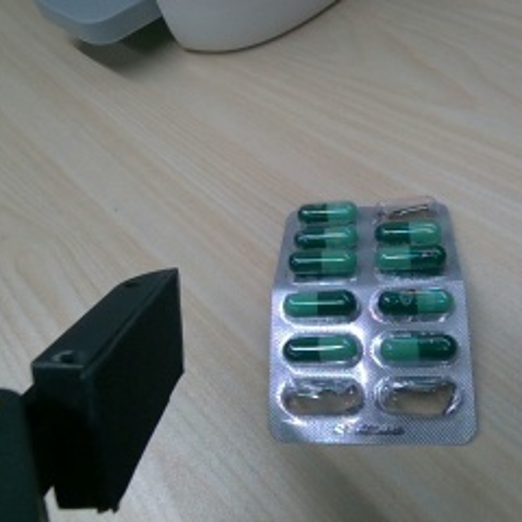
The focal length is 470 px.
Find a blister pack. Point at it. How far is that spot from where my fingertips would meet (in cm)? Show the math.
Where the fingertips would meet: pixel (345, 288), depth ≈ 11.2 cm
Blister pack: pixel (370, 325), depth ≈ 13.8 cm
Forward = object depth - fingertip depth = 13.8 - 11.2 = 2.6 cm
Right of the fingertips ≈ 0.9 cm
Down from the fingertips ≈ 1.2 cm
Straight-line distance = sqrt(forward^2 + right^2 + down^2) = sqrt(2.6^2 + 0.9^2 + 1.2^2) = 3.0 cm
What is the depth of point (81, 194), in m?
0.20
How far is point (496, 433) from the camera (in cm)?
12.6
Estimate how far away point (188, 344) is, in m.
0.15
